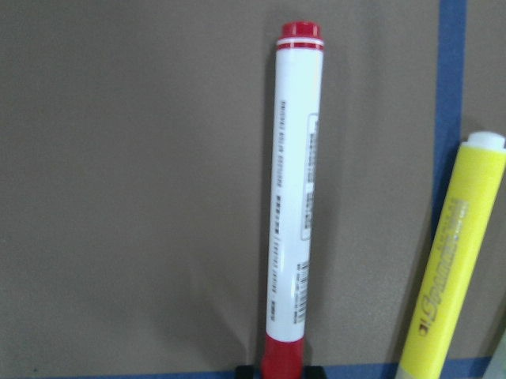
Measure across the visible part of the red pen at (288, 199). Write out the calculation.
Physical size ≈ 1.5 cm
Opposite edges: (270, 199), (313, 201)
Size in pixels = √((313 - 270)² + (201 - 199)²) = 43 px
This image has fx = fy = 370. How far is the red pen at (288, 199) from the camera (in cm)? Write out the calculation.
Distance from the camera = focal length × physical size / size in pixels = 370 × 1.5 / 43 = 12.9 cm
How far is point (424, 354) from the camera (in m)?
0.143
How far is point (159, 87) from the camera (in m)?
0.134
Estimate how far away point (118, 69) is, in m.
0.132
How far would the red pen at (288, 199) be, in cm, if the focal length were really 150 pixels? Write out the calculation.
Distance from the camera = focal length × physical size / size in pixels = 150 × 1.5 / 43 = 5.2 cm
